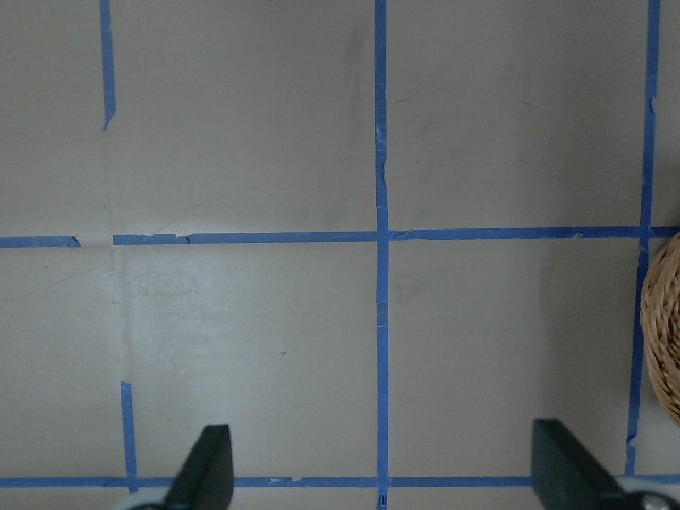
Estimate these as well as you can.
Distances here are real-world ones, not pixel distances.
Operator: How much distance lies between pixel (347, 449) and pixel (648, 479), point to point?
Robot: 0.293 m.
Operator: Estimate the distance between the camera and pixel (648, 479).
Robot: 0.475 m.
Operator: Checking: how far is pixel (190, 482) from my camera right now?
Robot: 0.113 m.
